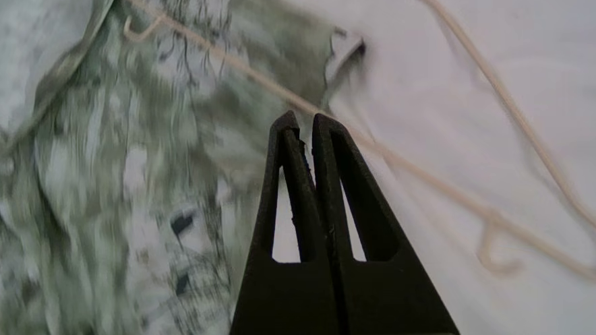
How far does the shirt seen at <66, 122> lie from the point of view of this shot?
359 mm.
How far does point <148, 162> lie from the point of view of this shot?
331 mm.
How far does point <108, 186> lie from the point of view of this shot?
342 mm.
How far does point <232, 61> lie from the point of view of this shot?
300 mm.
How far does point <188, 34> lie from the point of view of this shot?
311 mm.
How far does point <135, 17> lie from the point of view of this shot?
332 mm.
